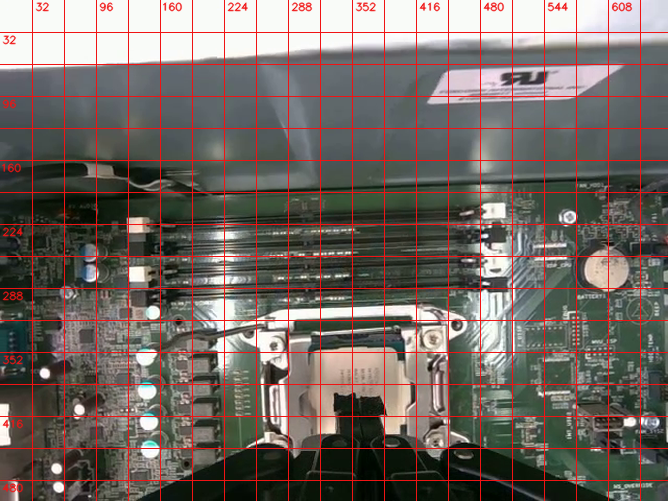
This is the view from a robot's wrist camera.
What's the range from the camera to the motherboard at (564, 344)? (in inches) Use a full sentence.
The depth at the motherboard at (564, 344) is 7.5 inches.
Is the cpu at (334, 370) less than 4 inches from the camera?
no
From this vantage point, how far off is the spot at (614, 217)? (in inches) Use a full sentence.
The spot at (614, 217) lies at roughly 7.4 inches from the camera.
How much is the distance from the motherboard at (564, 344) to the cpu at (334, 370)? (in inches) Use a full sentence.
The 3D distance between the motherboard at (564, 344) and the cpu at (334, 370) comes to 4.2 inches.
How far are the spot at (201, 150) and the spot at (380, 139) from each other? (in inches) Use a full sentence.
A string stretched from the spot at (201, 150) to the spot at (380, 139) would measure 2.1 inches.
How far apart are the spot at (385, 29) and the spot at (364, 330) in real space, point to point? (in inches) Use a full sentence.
The actual distance between the spot at (385, 29) and the spot at (364, 330) is close to 5.6 inches.
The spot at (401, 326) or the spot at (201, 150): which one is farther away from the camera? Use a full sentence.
Of the spot at (401, 326) and the spot at (201, 150), the one farther from the camera is the spot at (401, 326).
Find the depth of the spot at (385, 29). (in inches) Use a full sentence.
The depth at the spot at (385, 29) is 2.5 inches.
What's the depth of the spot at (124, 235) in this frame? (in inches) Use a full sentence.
The camera's distance to the spot at (124, 235) comes out to 7.5 inches.
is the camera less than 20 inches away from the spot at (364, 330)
yes
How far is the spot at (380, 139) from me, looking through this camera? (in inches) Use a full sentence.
The camera sees the spot at (380, 139) at a depth of 4.5 inches.
